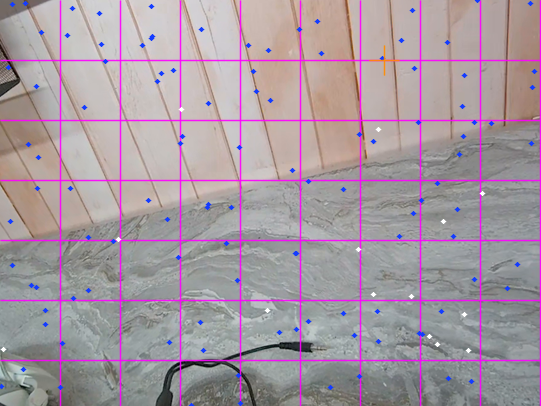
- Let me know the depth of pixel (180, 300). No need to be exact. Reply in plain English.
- About 20 in from the camera.
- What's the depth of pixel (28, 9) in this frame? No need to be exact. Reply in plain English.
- It's roughly 21 in from the lens.
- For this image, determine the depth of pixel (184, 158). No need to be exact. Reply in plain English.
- The camera is 26 in from pixel (184, 158).
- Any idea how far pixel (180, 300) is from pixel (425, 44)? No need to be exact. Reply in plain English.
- Roughly 18 in in a straight line.
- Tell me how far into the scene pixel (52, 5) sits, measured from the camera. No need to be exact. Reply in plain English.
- Somewhere near 21 in.
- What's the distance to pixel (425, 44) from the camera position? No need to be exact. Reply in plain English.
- Somewhere near 23 in.
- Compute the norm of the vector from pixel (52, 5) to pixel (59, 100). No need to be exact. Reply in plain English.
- approx 5 in
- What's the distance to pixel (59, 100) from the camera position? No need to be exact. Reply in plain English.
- Close to 24 in.
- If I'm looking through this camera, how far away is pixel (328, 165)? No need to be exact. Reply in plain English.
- I'd say 27 in.
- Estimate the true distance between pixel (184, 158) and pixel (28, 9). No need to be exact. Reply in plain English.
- It comes to 12 in.
